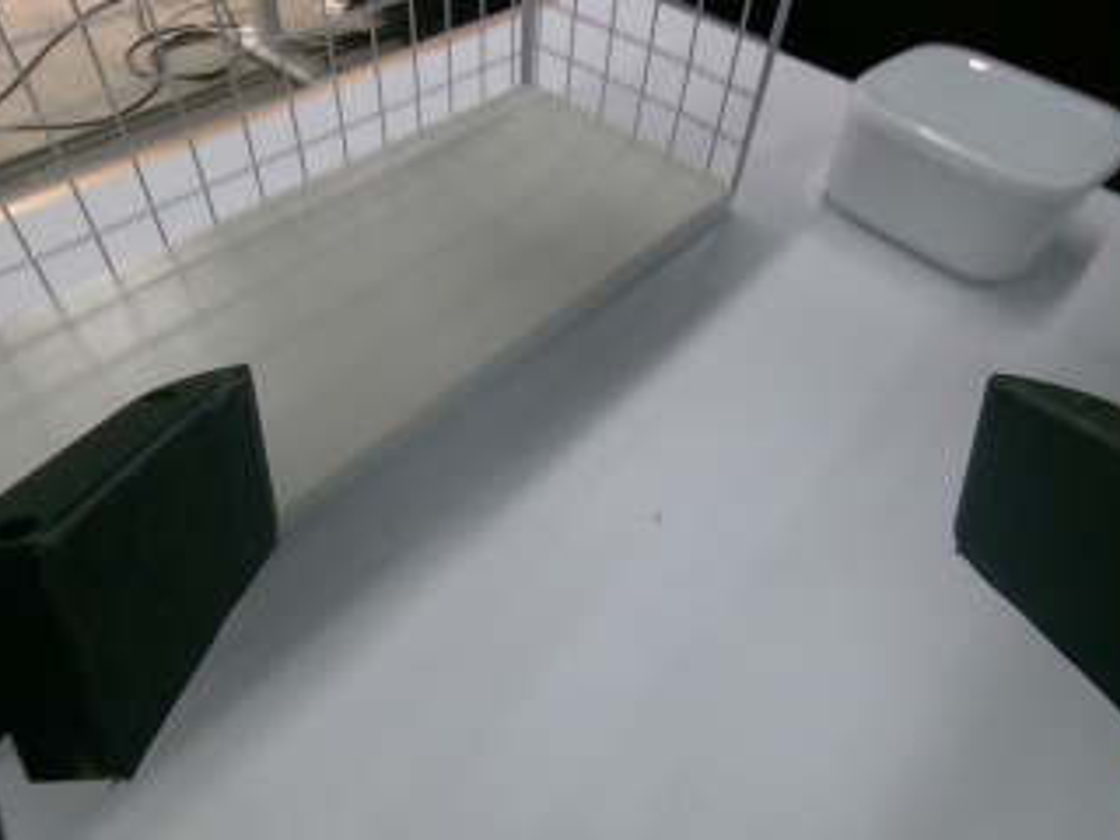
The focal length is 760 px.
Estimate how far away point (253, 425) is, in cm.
9.1
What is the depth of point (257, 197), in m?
0.383
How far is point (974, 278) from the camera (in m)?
0.398
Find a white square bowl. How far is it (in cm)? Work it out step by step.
Position in the image: (981, 159)
Opposite edges: (849, 98), (1075, 211)
Span in the image = √((1075 − 849)² + (211 − 98)²) = 253 px
Physical span ≈ 12.1 cm
Depth = focal length × physical span / span in the image = 760 × 12.1 / 253 = 36.3 cm
